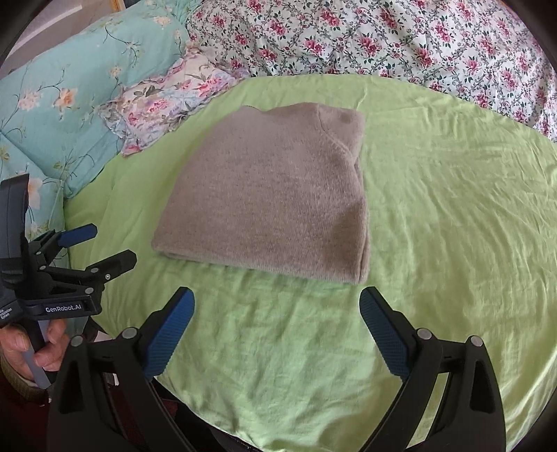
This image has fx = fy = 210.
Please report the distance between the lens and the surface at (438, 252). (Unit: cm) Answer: 16.7 centimeters.
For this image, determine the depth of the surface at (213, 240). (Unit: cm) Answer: 19.8 centimeters.
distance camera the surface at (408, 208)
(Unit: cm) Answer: 20.5 centimeters.
